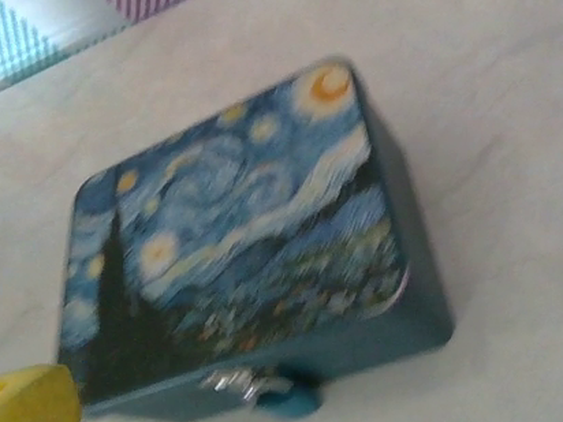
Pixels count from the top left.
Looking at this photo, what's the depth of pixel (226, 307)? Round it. 0.22 m
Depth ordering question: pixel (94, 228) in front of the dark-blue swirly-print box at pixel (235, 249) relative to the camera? Nope
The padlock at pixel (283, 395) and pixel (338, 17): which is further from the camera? Pixel (338, 17)
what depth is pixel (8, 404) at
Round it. 0.08 m
